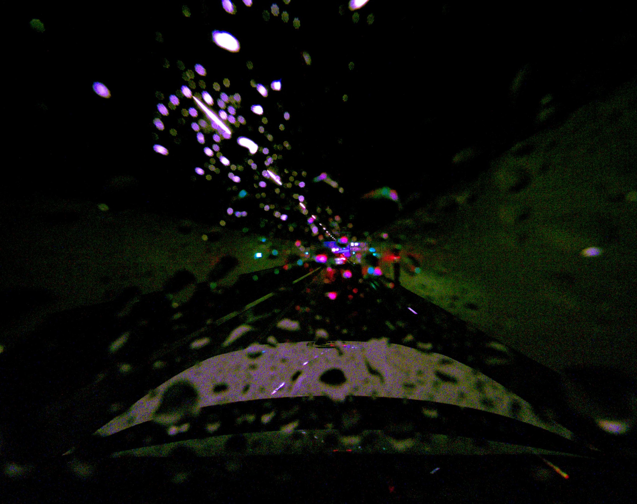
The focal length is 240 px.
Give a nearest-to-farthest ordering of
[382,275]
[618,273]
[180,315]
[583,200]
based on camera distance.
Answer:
[618,273] → [583,200] → [180,315] → [382,275]

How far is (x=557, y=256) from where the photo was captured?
2869 millimetres

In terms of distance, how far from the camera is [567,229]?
9.02ft

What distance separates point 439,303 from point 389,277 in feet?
22.3

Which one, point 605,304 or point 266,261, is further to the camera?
point 266,261

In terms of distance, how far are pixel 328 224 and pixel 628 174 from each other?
27973 mm

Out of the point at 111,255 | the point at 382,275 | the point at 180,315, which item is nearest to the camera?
the point at 180,315

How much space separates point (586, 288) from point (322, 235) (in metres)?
46.2

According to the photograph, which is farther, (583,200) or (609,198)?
(583,200)

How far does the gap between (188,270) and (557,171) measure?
12.5 meters

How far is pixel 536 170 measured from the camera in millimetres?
3111

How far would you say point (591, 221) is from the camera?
2482 millimetres

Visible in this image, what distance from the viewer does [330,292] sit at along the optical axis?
353 inches

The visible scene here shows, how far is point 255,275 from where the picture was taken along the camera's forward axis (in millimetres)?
16152

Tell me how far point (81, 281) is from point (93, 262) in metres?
0.58

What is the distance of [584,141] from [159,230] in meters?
11.7

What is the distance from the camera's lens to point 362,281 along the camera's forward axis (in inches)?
478

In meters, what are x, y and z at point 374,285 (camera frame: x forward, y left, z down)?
(10.67, -2.33, 1.56)

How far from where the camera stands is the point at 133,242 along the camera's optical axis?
8.35 meters

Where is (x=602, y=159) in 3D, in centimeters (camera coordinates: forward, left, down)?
(236, -277, -89)

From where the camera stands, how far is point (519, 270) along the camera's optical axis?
3.43m

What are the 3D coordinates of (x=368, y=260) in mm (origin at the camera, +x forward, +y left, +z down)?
(23159, -4405, 964)
